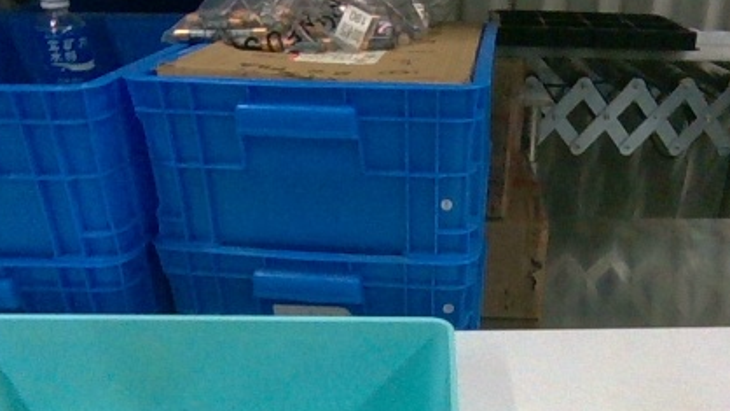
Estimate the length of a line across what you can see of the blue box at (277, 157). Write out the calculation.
True size ≈ 30.6 cm
Edge pixels: (155, 168), (487, 139)
Apparent size = √((487 - 155)² + (168 - 139)²) = 333 px
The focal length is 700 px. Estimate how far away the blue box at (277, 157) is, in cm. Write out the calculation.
Distance = focal length × true size / apparent size = 700 × 30.6 / 333 = 64.3 cm
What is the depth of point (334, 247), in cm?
66.6
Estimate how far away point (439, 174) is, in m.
0.625
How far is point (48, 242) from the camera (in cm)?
64.0
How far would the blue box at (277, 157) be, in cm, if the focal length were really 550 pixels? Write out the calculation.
Distance = focal length × true size / apparent size = 550 × 30.6 / 333 = 50.5 cm
